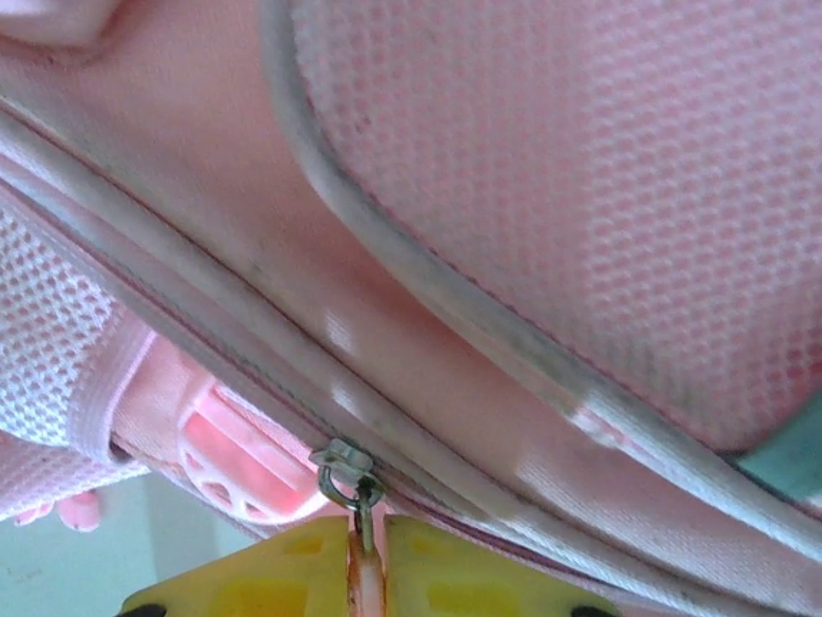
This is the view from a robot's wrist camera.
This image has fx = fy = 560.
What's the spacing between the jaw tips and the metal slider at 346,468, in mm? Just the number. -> 16
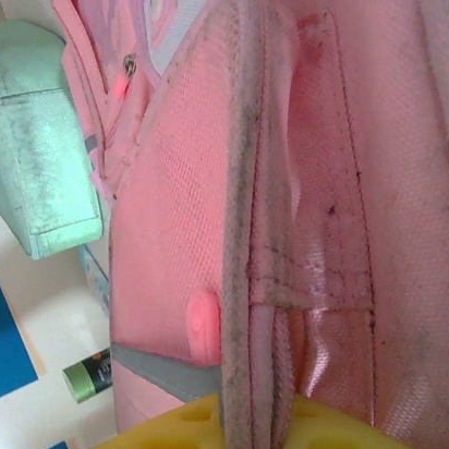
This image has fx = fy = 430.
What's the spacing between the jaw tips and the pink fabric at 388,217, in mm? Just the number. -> 52
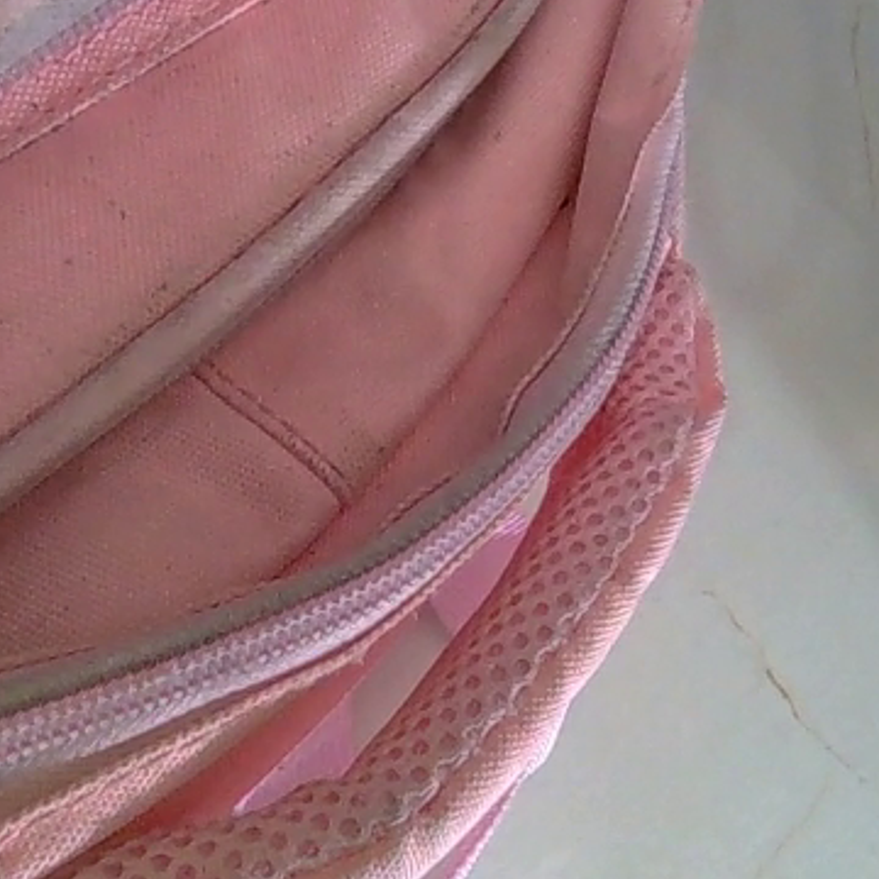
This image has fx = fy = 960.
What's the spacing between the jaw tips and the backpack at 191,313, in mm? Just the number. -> 61
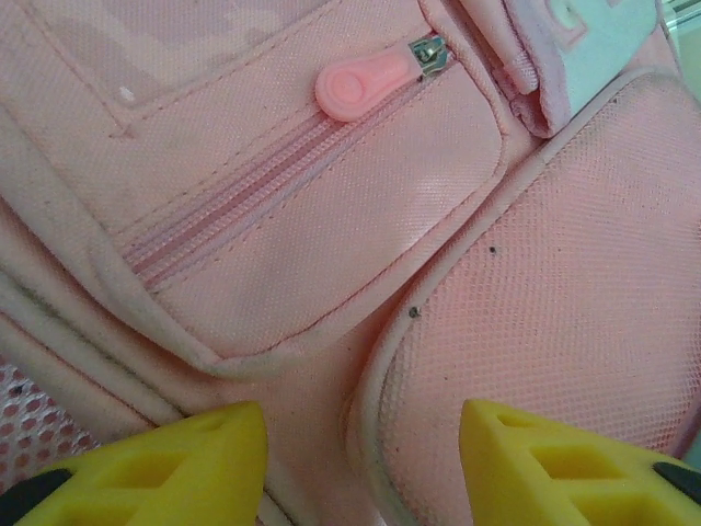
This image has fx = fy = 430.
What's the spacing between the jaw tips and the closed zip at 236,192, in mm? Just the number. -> 55
